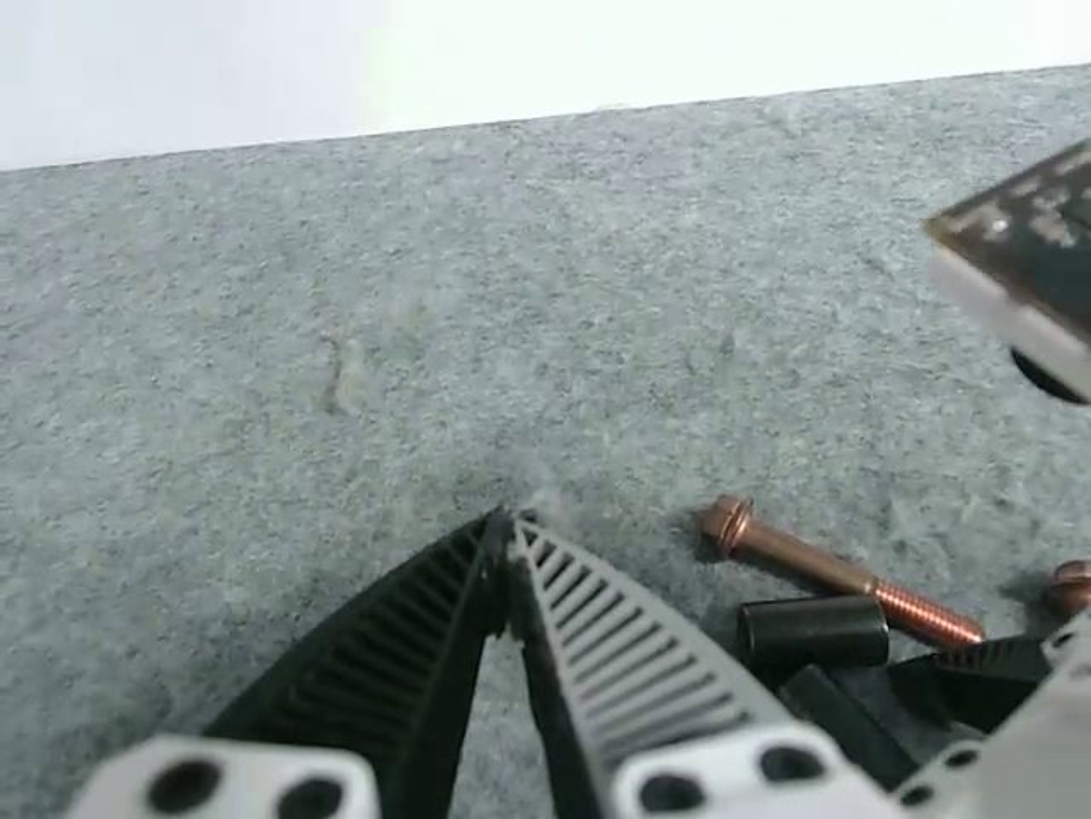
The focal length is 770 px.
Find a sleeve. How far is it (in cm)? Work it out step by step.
Position in the image: (813, 632)
Edges: (739, 647), (888, 634)
Size in pixels = sqrt((888 - 739)^2 + (647 - 634)^2) = 150 px
Real size: about 3.5 cm
Distance = focal length * real size / size in pixels = 770 * 3.5 / 150 = 18.0 cm
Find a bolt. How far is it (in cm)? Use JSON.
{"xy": [819, 563], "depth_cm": 20.6}
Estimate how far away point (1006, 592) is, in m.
0.206
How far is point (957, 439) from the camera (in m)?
0.242
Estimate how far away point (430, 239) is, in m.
0.350
